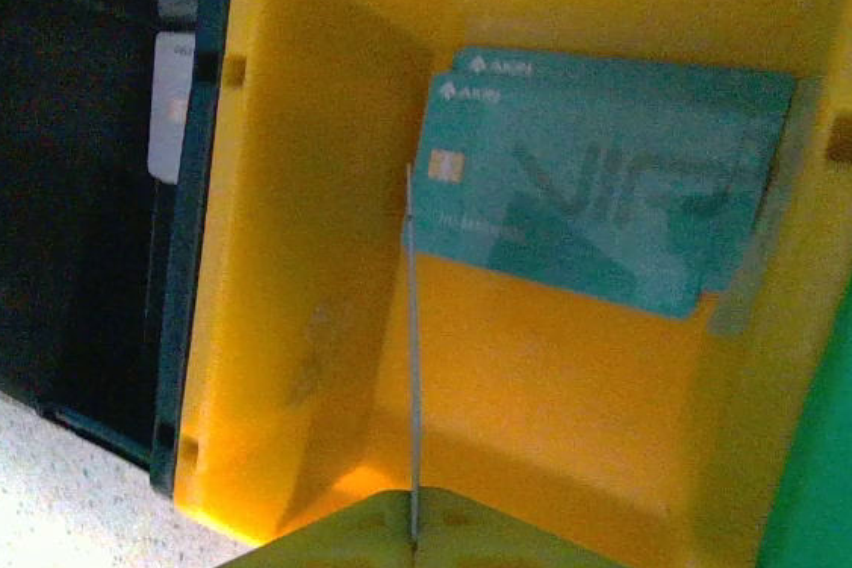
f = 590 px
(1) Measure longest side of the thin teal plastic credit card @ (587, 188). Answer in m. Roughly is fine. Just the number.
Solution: 0.08
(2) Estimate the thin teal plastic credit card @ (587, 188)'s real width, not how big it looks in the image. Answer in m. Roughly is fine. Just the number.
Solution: 0.05
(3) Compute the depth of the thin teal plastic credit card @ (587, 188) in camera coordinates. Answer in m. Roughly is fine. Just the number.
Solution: 0.16
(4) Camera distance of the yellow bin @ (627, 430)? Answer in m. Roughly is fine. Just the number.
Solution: 0.17
